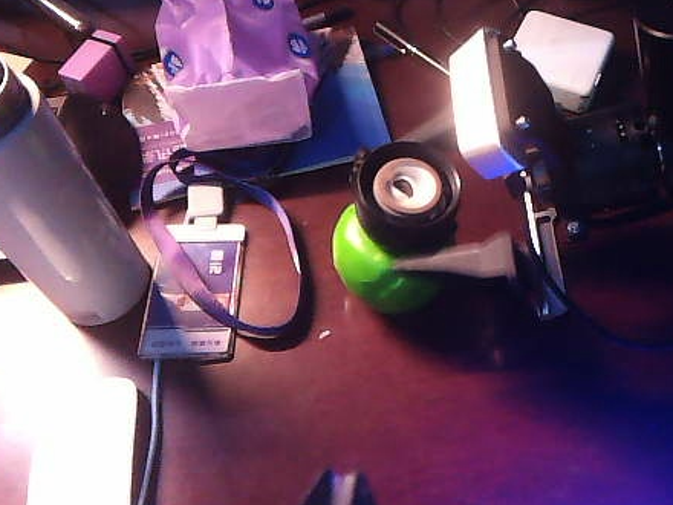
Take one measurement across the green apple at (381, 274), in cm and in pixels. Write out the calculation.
True size ~ 7.4 cm
Edge pixels: (333, 229), (416, 308)
Size in the image = sqrt((416 - 333)**2 + (308 - 229)**2) = 115 px
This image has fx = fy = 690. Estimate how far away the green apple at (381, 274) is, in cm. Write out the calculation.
Depth = focal length * true size / size in the image = 690 * 7.4 / 115 = 44.4 cm
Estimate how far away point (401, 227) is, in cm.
39.0
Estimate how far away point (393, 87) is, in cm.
60.7
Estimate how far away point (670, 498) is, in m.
0.407
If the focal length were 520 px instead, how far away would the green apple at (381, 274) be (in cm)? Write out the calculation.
Depth = focal length * true size / size in the image = 520 * 7.4 / 115 = 33.5 cm
